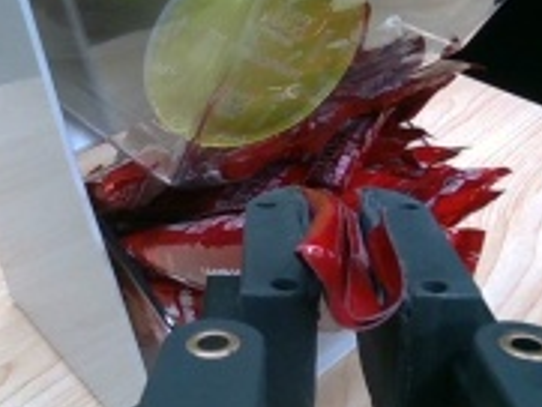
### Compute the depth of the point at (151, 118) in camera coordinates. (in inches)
I'd estimate 5.7 inches.

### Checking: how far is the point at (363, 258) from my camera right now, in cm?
Its depth is about 9.6 centimeters.

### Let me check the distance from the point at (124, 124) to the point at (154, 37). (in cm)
Around 3.0 centimeters, point to point.

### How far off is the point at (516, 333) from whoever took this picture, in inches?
2.9 inches, roughly.

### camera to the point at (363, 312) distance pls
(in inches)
3.4 inches from the camera.

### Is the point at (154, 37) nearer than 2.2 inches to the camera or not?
no

